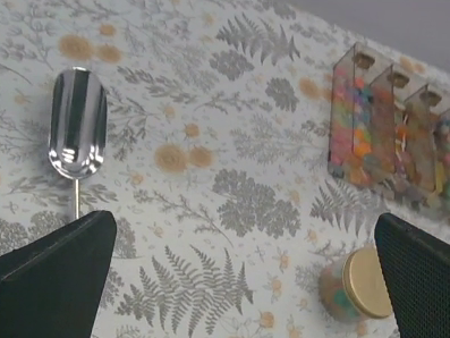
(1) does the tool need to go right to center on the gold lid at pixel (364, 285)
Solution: Yes
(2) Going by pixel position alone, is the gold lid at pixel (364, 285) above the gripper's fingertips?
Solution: No
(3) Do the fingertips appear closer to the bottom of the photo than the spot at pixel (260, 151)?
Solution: Yes
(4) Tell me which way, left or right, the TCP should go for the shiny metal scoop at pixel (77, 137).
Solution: Left
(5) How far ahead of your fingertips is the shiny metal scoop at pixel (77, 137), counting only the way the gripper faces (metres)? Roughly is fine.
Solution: 0.23 m
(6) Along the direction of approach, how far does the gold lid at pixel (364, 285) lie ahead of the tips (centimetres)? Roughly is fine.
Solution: 15 cm
